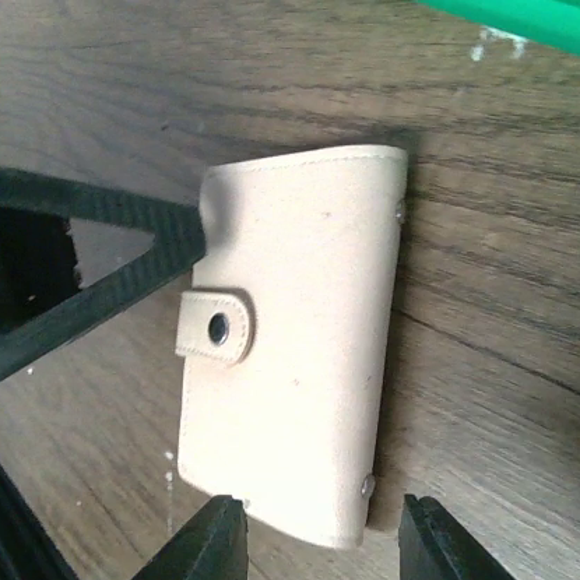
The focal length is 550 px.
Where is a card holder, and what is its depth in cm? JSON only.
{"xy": [284, 313], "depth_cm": 15.4}
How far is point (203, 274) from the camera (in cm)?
18.0
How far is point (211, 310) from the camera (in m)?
0.173
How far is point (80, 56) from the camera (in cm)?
28.2
